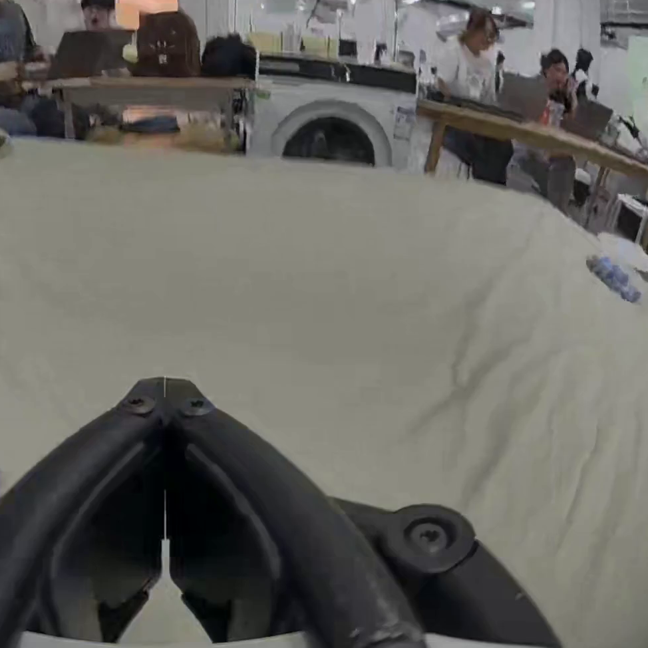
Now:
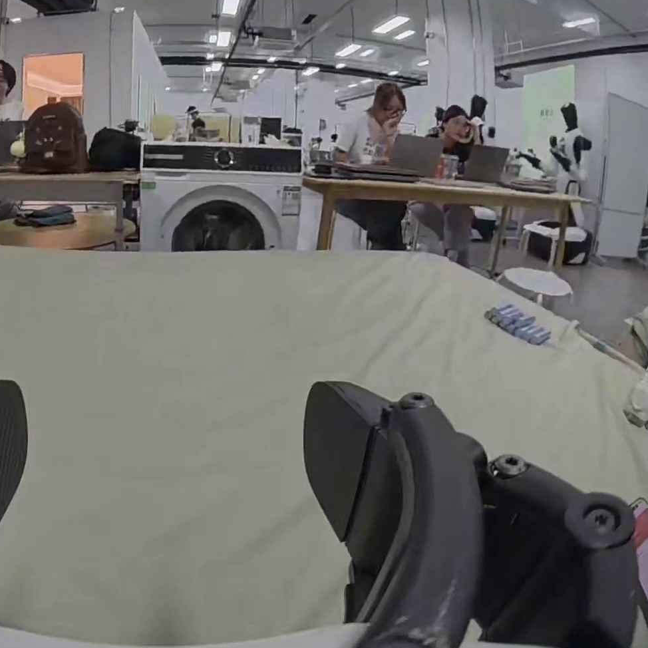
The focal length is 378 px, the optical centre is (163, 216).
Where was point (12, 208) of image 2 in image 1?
[116, 116]
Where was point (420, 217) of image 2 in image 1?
[522, 163]
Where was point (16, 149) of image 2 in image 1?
[128, 53]
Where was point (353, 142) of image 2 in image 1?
[456, 74]
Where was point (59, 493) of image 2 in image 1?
[228, 370]
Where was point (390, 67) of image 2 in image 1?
[494, 4]
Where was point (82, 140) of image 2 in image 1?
[195, 45]
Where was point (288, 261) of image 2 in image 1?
[407, 178]
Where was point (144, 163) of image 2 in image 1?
[260, 71]
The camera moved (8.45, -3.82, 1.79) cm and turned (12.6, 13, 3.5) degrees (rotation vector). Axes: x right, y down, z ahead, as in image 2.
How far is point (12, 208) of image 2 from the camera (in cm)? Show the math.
Same point in image 1: (116, 116)
Lens distortion: too large to triangulate
Estimated depth ~ 203.6 cm
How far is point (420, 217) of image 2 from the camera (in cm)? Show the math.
Same point in image 1: (522, 163)
Lens distortion: too large to triangulate
Estimated depth ~ 203.4 cm
